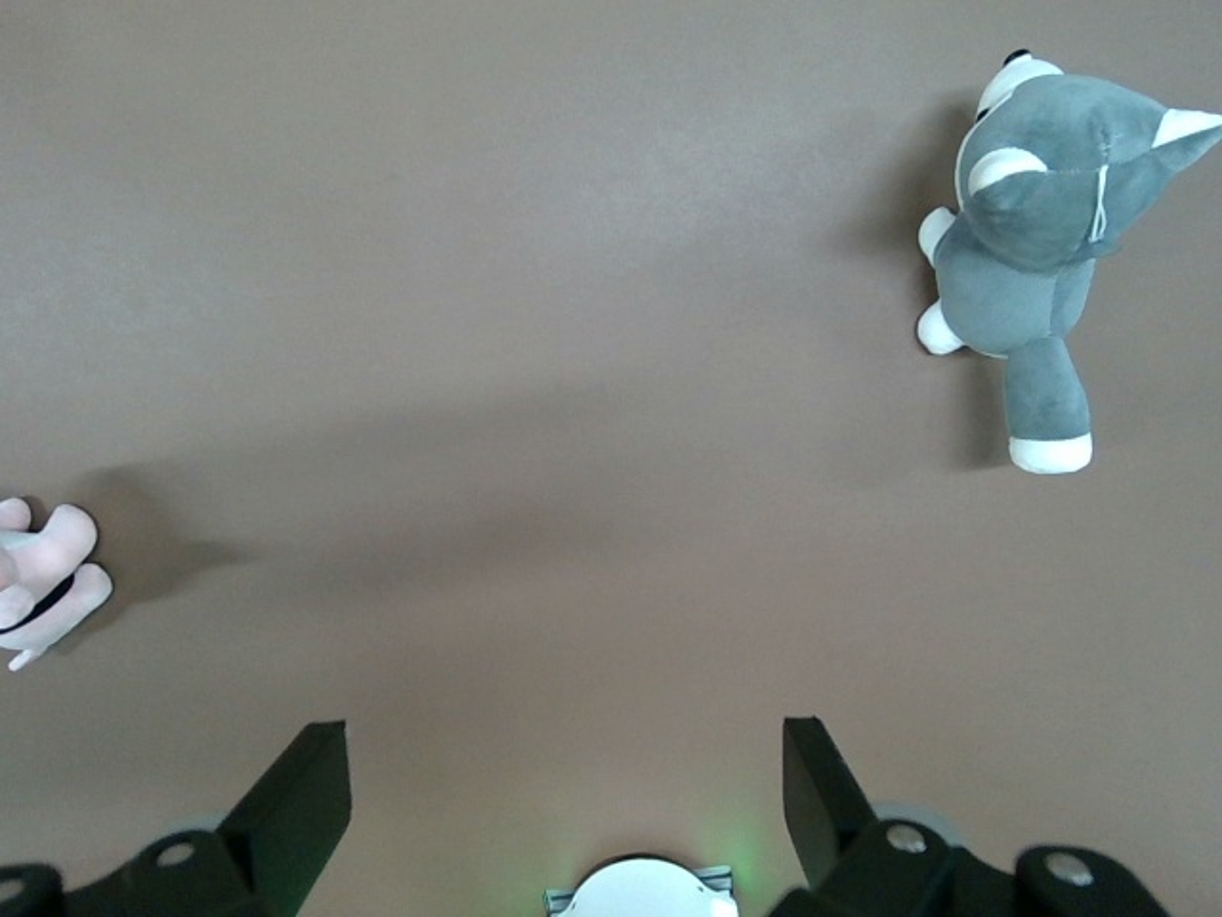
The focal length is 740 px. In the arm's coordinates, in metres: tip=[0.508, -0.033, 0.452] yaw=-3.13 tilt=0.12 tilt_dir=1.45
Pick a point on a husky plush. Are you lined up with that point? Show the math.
Husky plush: pixel (1066, 157)
Where the gripper would land: (605, 407)
Offset right in the picture ≈ 0.269 m
Offset up in the picture ≈ 0.166 m
Picture right, in the arm's axes = (cos(yaw), sin(yaw)) = (cos(-3.13), sin(-3.13)) = (-1.000, -0.012)
Picture up, in the arm's axes = (-sin(yaw), cos(yaw)) = (0.012, -1.000)
Move = offset right × picture right + offset up × picture up = 0.269 × (-1.000, -0.012) + 0.166 × (0.012, -1.000) = (-0.267, -0.169) m
New position = tip + move = (0.508, -0.033) + (-0.267, -0.169) = (0.241, -0.202) m
Distance to move = √((-0.267)² + (-0.169)²) = 0.316 m
Lined up (within 0.02 m)? 0.316 ≥ 0.02, so no
